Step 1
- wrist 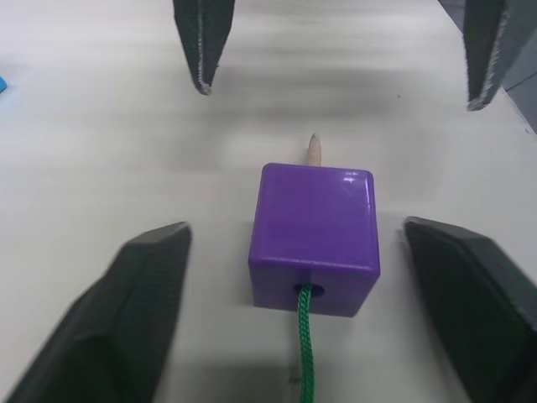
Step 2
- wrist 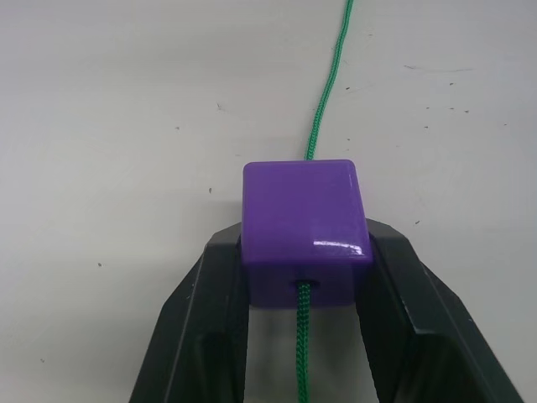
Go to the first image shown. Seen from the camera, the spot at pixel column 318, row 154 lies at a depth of twelve centimetres.
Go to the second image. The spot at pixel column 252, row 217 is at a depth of eight centimetres.
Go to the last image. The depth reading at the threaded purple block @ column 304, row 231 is eight centimetres.
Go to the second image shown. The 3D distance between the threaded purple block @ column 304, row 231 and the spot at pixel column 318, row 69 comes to ten centimetres.
